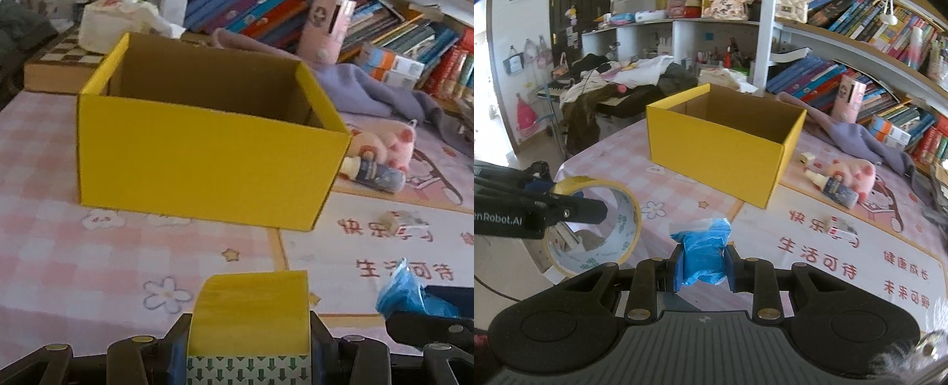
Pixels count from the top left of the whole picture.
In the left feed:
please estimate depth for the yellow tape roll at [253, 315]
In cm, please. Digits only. 12.1
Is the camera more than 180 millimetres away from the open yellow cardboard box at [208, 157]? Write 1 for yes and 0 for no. 1
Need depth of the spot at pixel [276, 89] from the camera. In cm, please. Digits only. 51.9
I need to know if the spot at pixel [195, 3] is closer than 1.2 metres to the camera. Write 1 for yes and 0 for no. 1
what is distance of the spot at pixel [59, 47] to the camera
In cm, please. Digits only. 56.6
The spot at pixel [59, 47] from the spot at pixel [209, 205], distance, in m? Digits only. 0.412
